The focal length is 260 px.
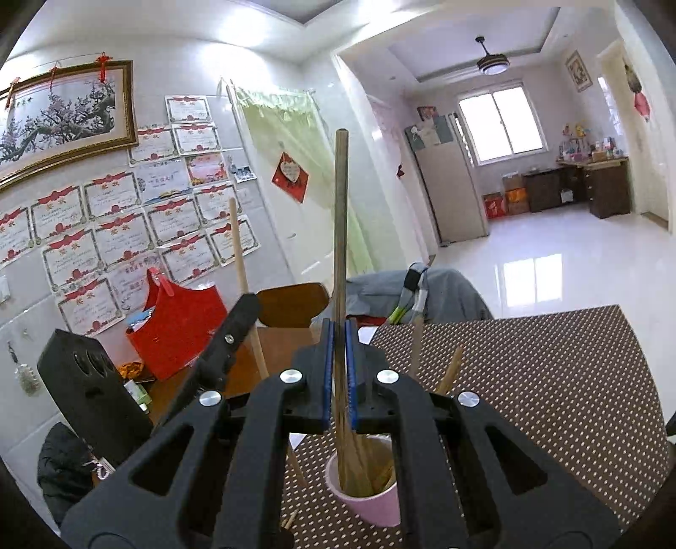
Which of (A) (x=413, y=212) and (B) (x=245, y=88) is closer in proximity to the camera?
(B) (x=245, y=88)

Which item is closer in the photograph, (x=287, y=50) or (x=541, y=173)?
(x=287, y=50)

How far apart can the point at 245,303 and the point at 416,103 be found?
193.20 inches

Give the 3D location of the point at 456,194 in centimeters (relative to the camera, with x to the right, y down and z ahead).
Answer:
(158.7, -88.6, 320.8)

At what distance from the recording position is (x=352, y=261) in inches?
93.61

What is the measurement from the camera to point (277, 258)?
4.987 ft

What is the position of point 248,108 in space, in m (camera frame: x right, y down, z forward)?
(-0.597, -1.000, 1.434)

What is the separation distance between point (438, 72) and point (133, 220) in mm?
4437

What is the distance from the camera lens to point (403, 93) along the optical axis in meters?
3.64

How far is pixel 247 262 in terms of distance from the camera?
1.33m

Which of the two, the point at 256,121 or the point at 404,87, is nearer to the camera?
the point at 256,121

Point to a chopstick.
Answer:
(340, 228)

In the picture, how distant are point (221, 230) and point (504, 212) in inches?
166.16

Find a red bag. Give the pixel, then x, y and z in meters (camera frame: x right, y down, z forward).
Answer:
(179,325), at (-0.564, 0.231, 0.778)

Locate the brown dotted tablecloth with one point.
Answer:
[549,380]

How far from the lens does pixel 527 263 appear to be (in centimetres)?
211.0

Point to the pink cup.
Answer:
(372, 503)

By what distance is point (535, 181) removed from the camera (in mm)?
3150

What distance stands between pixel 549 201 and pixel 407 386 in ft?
15.13

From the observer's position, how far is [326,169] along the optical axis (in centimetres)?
213.0

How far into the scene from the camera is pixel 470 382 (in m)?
0.35
